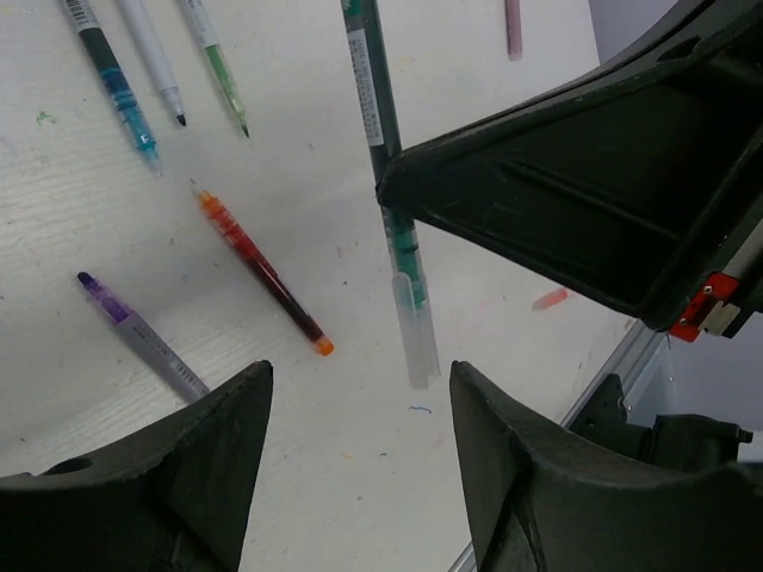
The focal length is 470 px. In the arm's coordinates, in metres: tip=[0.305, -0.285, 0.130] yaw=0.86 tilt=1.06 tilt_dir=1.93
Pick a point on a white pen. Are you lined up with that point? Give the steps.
White pen: at (147, 36)
Spot straight below the gripper: (216, 342)
Gap right in the picture ≈ -0.038 m
Gap up in the picture ≈ 0.143 m
Picture right, in the arm's axes = (cos(yaw), sin(yaw)) = (cos(0.86), sin(0.86)) = (0.652, 0.758)
Picture up, in the arm's axes = (-sin(yaw), cos(yaw)) = (-0.758, 0.652)
Move = gap right · picture right + gap up · picture up = -0.038 · (0.652, 0.758) + 0.143 · (-0.758, 0.652) = (-0.133, 0.064) m
Goal = tip + move = (0.305, -0.285) + (-0.133, 0.064) = (0.172, -0.221) m
Length of the move = √((-0.133)² + 0.064²) = 0.148 m
Lined up (within 0.02 m)? 0.148 ≥ 0.02, so no
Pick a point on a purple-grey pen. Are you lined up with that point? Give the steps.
Purple-grey pen: at (131, 327)
Spot straight below the gripper: (216, 342)
Gap right in the picture ≈ -0.041 m
Gap up in the picture ≈ 0.009 m
Picture right, in the arm's axes = (cos(yaw), sin(yaw)) = (cos(0.86), sin(0.86)) = (0.652, 0.758)
Picture up, in the arm's axes = (-sin(yaw), cos(yaw)) = (-0.758, 0.652)
Move = gap right · picture right + gap up · picture up = -0.041 · (0.652, 0.758) + 0.009 · (-0.758, 0.652) = (-0.034, -0.025) m
Goal = tip + move = (0.305, -0.285) + (-0.034, -0.025) = (0.271, -0.310) m
Length of the move = √((-0.034)² + (-0.025)²) = 0.042 m
Lined up (within 0.02 m)? 0.042 ≥ 0.02, so no
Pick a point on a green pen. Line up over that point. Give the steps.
Green pen: at (231, 95)
Spot straight below the gripper: (216, 342)
Gap right in the picture ≈ 0.003 m
Gap up in the picture ≈ 0.128 m
Picture right, in the arm's axes = (cos(yaw), sin(yaw)) = (cos(0.86), sin(0.86)) = (0.652, 0.758)
Picture up, in the arm's axes = (-sin(yaw), cos(yaw)) = (-0.758, 0.652)
Move = gap right · picture right + gap up · picture up = 0.003 · (0.652, 0.758) + 0.128 · (-0.758, 0.652) = (-0.095, 0.086) m
Goal = tip + move = (0.305, -0.285) + (-0.095, 0.086) = (0.210, -0.199) m
Length of the move = √((-0.095)² + 0.086²) = 0.128 m
Lined up to begin with (within 0.02 m)? 0.128 ≥ 0.02, so no
